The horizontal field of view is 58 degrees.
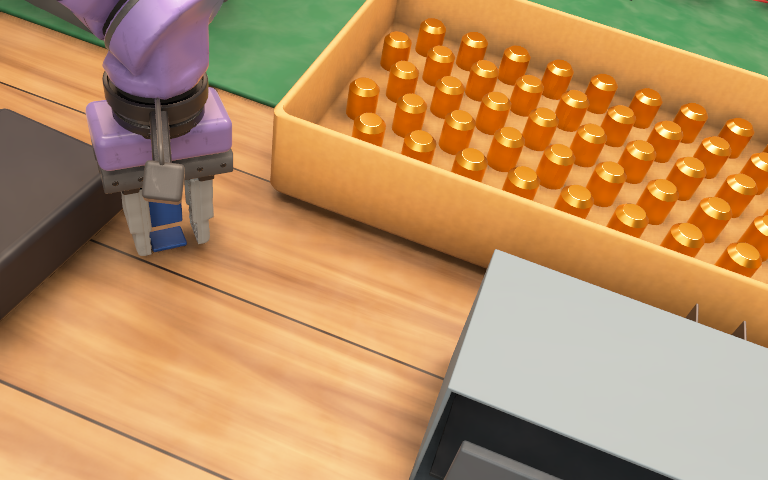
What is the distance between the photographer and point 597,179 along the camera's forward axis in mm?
685

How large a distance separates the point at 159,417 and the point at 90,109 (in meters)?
0.223

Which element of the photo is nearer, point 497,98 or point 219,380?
point 219,380

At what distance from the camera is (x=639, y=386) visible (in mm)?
414

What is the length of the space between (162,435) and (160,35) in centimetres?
26.7

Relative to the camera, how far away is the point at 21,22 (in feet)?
2.591

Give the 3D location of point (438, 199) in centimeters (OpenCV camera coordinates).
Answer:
(4.6, -3.4, 59.0)

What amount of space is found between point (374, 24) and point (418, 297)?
0.351 metres

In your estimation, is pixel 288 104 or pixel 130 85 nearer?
pixel 130 85

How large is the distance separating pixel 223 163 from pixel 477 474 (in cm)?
29.0

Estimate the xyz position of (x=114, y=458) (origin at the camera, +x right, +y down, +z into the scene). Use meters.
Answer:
(-0.181, 0.146, 0.466)

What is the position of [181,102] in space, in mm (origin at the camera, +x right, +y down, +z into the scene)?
(-136, -92, 467)

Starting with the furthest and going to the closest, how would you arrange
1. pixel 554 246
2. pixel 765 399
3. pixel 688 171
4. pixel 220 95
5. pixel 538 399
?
pixel 220 95, pixel 688 171, pixel 554 246, pixel 765 399, pixel 538 399

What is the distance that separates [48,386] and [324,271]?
0.231m

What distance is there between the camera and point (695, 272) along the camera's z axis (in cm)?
55.0

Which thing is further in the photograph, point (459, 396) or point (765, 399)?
point (459, 396)

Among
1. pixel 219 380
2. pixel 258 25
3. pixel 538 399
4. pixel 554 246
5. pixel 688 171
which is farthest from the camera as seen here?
pixel 258 25

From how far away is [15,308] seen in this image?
21.00 inches

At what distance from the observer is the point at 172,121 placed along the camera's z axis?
47.6cm

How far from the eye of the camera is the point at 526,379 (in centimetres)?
40.4

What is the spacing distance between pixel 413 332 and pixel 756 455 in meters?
0.265

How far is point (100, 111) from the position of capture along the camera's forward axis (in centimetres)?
49.1

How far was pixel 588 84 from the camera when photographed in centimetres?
81.1
